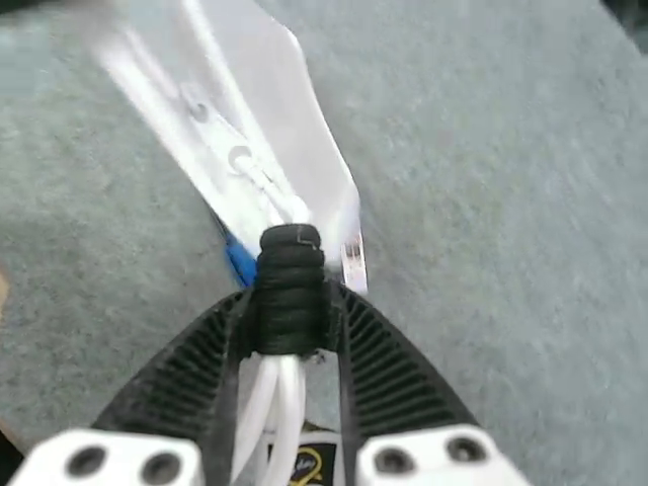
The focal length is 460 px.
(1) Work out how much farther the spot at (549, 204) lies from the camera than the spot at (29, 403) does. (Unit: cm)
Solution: That's about 9.2cm.
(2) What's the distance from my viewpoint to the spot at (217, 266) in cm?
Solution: 30.6cm.
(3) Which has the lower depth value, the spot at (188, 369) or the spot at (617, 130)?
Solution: Pretty sure it's the spot at (188, 369).
